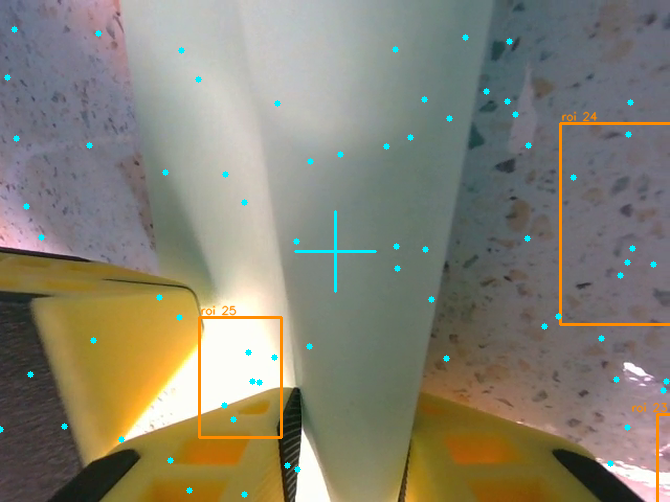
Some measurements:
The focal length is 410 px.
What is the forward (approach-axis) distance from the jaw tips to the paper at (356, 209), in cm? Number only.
0.5

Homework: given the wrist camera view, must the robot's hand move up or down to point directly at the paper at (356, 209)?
up

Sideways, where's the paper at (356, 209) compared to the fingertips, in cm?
0.2 to the right

